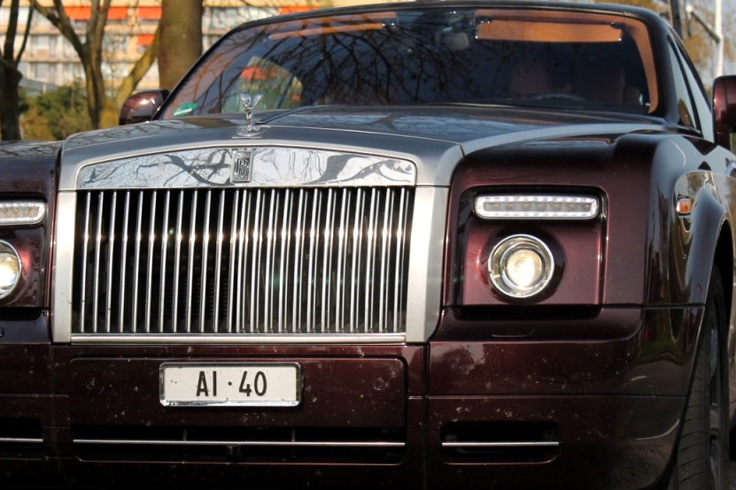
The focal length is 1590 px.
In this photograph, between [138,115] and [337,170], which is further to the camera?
[138,115]

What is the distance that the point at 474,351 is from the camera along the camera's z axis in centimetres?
400

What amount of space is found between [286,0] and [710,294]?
991 inches

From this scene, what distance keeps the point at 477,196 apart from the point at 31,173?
1251mm

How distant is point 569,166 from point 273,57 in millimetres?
2160

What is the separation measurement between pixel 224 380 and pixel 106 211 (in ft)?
1.90

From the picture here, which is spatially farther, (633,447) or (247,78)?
(247,78)

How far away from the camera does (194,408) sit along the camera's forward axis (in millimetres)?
4133

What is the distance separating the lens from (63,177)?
4.35 meters

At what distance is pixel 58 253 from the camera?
4.27 meters

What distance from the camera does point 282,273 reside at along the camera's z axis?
415cm

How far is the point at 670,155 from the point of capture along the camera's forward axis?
4.45 metres

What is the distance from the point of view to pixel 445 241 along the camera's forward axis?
4.07 metres

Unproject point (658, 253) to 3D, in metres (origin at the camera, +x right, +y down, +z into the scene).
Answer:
(0.76, 0.02, 4.14)

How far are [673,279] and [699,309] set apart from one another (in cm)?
20

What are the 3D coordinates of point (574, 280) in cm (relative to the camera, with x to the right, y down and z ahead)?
(52, 9, 404)

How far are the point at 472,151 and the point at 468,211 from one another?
210mm

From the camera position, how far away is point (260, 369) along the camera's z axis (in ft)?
13.4

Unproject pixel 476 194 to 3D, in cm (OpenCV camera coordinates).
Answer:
(28, -13, 411)

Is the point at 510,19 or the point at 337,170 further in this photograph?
the point at 510,19

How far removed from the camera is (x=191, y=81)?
6.14 metres
